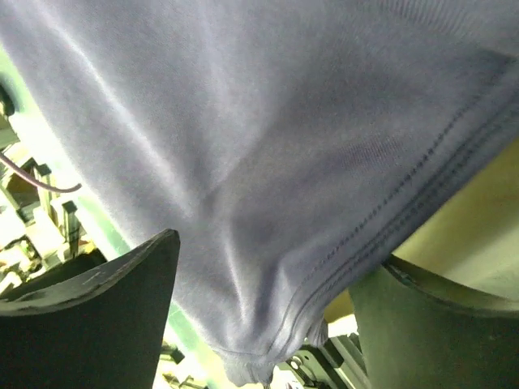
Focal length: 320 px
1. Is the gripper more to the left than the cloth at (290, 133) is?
yes
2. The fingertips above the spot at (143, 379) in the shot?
yes
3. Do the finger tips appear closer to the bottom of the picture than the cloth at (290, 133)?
yes
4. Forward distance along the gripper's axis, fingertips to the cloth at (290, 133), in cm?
0.8
